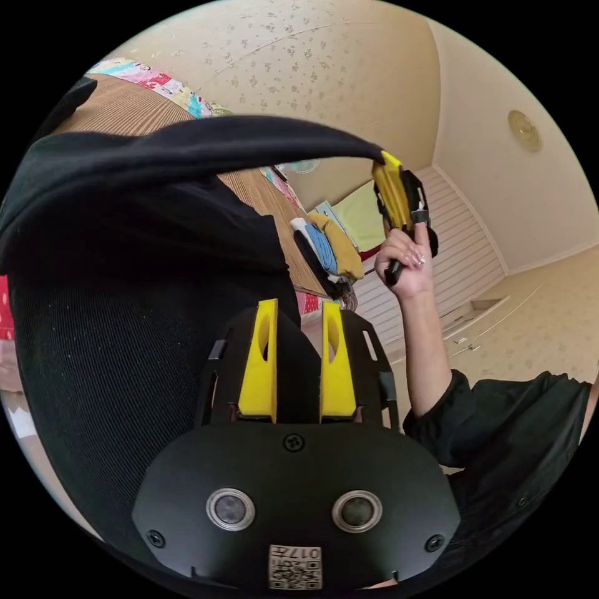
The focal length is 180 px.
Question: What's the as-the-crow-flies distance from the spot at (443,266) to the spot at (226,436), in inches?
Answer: Best guess: 127.0 in.

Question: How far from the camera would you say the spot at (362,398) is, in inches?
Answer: I'd estimate 2.6 in.

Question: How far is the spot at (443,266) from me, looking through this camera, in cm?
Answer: About 224.5 cm.

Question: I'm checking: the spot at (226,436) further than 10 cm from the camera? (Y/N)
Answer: N

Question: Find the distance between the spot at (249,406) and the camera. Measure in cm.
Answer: Close to 6.3 cm.

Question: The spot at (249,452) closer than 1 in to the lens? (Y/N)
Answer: N

